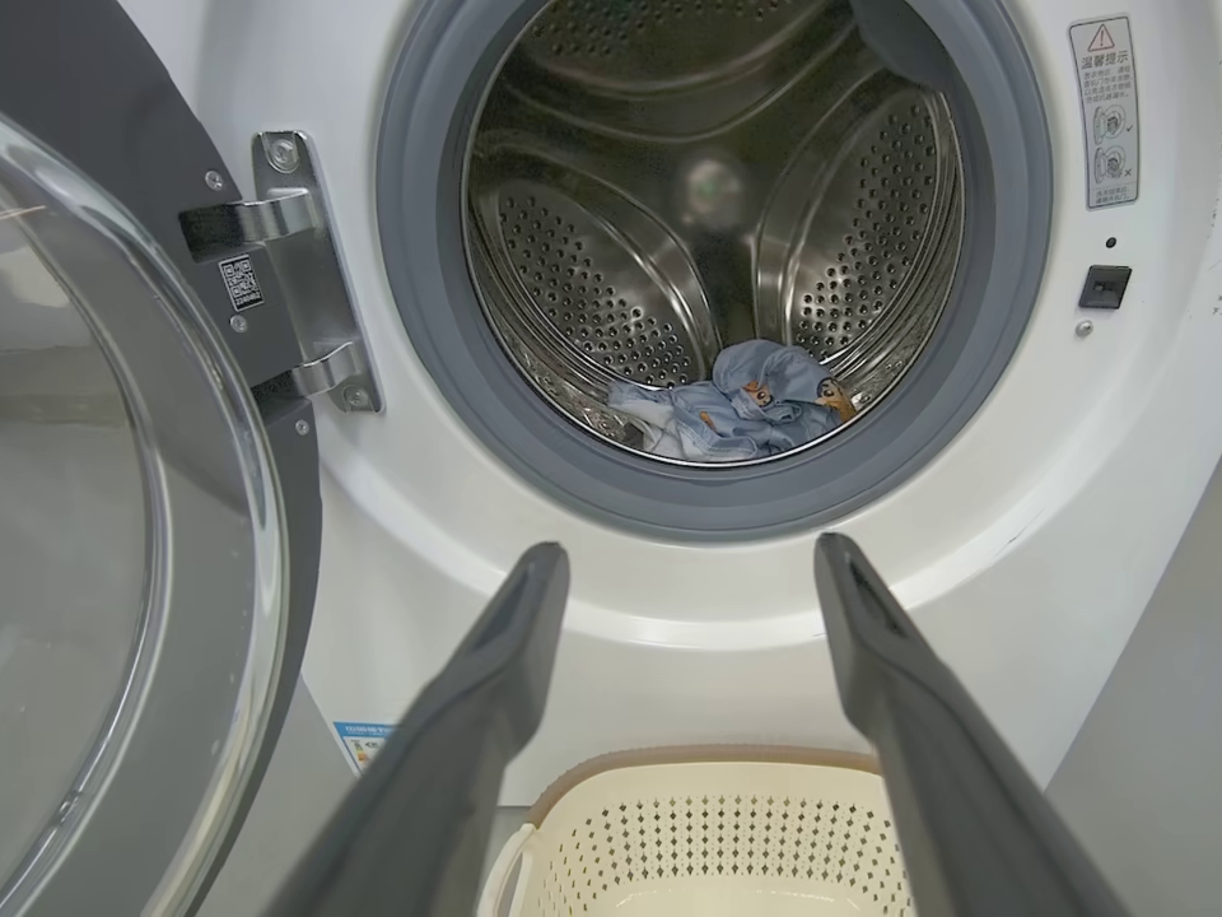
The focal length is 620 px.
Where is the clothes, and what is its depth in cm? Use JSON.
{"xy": [736, 408], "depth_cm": 48.5}
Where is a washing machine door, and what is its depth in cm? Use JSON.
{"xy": [49, 508], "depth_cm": 18.6}
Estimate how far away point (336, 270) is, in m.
0.295
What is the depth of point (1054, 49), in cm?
25.5
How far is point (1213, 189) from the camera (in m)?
0.269
